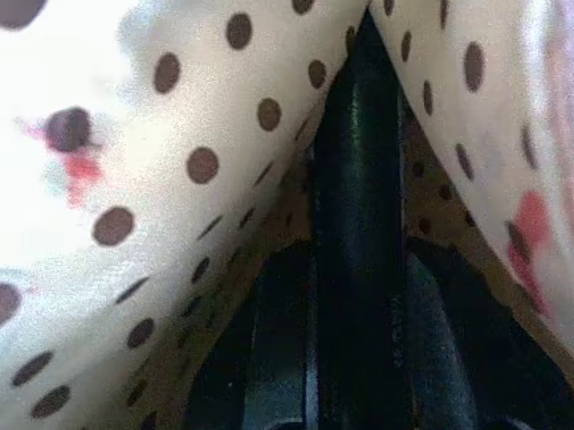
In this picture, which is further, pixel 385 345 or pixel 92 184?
pixel 385 345

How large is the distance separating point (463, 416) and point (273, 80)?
0.049m

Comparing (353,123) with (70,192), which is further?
(353,123)

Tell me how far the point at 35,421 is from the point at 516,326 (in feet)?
0.207

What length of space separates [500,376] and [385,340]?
27 mm

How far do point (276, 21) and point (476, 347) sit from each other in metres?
0.049

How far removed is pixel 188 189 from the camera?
0.212 feet

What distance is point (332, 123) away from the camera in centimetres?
8.4

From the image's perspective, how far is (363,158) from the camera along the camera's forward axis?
0.084 metres

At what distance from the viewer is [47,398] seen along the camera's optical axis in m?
0.065

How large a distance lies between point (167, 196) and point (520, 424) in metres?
0.049

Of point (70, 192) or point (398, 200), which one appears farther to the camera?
point (398, 200)

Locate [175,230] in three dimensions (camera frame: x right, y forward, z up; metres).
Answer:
(-0.014, 0.066, -0.002)

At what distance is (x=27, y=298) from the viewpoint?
0.058m

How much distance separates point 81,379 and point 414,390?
0.050 m

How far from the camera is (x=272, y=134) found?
0.073 meters

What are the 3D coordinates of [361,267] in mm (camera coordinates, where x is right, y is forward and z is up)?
(12, 86, -9)

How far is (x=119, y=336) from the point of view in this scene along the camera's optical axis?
68 mm

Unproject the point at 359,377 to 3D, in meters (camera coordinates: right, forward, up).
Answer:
(0.013, 0.089, -0.028)

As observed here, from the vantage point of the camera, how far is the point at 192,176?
0.211 feet

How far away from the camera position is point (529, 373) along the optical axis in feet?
0.208
